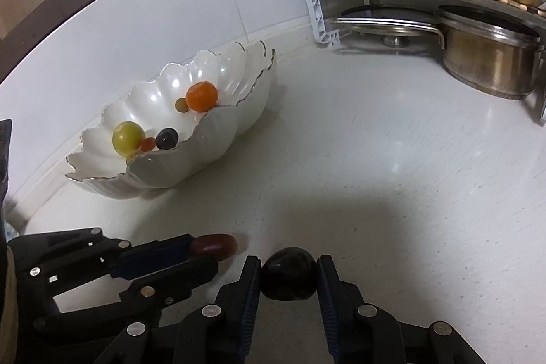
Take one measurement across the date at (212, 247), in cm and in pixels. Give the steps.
Physical size ≈ 3.0 cm
Edges: (190, 247), (238, 247)
Size in the image = 238 - 190 = 48 px
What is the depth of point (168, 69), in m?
0.34
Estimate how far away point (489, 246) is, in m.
0.13
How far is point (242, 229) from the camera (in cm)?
18.4
